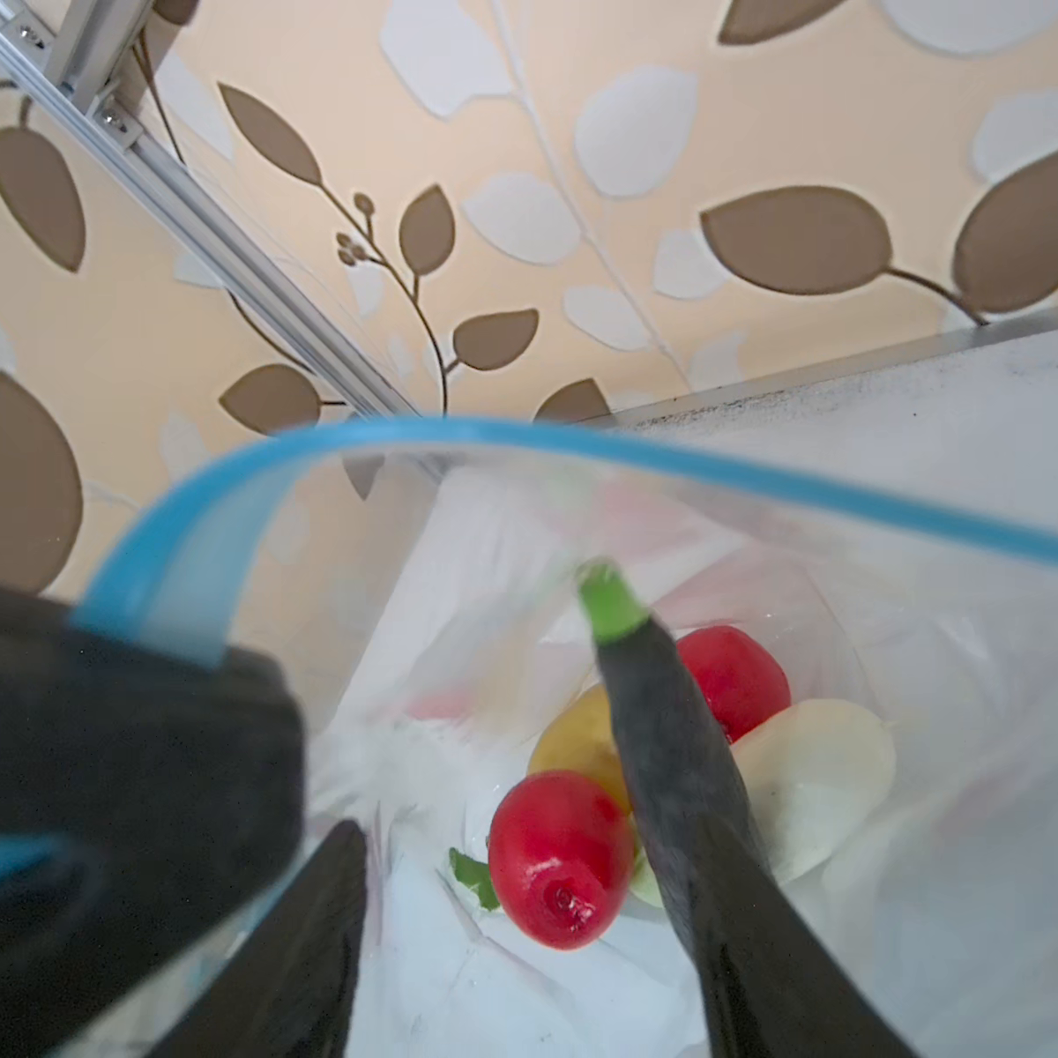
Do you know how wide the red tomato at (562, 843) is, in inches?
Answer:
Approximately 2.3 inches.
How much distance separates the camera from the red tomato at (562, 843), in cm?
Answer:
Approximately 23.7 centimeters.
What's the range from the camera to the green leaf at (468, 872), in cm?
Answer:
Approximately 35.6 centimeters.
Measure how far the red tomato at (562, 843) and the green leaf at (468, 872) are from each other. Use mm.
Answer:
Approximately 151 millimeters.
